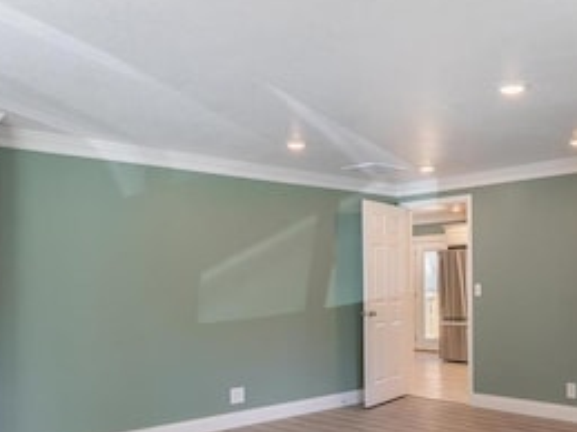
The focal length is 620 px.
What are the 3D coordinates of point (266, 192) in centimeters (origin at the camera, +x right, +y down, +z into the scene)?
(-17, -20, 608)

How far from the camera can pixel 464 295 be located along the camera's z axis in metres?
9.62

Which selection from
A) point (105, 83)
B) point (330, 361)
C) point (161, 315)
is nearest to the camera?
point (105, 83)

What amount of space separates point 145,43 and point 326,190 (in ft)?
11.9

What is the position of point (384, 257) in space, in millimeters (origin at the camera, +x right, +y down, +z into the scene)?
(1058, 456, 6530)

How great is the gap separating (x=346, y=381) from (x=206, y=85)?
12.7 ft

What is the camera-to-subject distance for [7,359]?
183 inches

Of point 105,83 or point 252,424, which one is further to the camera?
point 252,424

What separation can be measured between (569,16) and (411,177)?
13.1 ft

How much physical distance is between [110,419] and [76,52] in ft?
9.73

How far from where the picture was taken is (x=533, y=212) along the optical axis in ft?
18.7

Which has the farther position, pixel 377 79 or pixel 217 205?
pixel 217 205

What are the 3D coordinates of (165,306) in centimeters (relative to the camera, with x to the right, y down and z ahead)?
(-98, 78, 537)

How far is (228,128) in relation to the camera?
463 cm

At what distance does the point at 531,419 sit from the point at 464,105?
10.6ft

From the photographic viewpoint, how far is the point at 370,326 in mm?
6304

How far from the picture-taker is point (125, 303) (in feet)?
17.0

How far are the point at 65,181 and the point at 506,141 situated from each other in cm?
341

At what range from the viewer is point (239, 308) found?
5.79 m

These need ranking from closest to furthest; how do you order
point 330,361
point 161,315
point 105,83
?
point 105,83
point 161,315
point 330,361

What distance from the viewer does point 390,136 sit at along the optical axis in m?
4.73

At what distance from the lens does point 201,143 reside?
515cm
